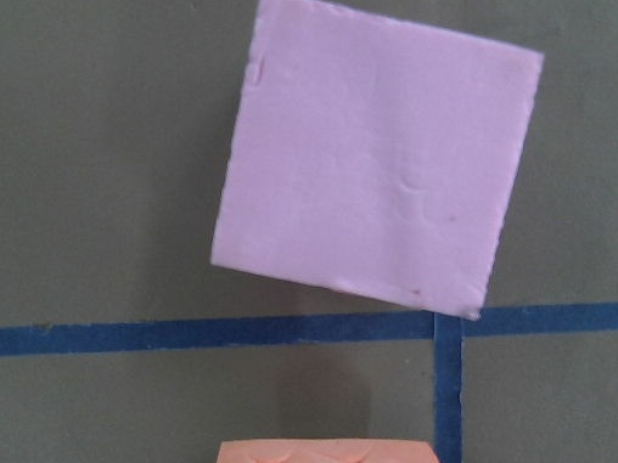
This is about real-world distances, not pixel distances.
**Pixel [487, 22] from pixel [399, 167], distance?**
The straight-line distance between pixel [487, 22] and pixel [399, 167] is 85 millimetres.

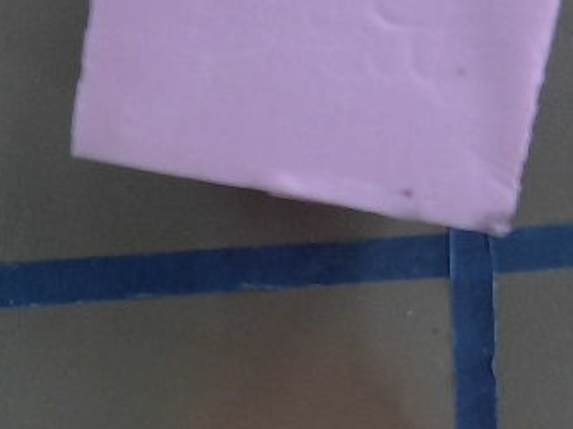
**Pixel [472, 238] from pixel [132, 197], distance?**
The straight-line distance between pixel [472, 238] and pixel [132, 197] is 73 millimetres.

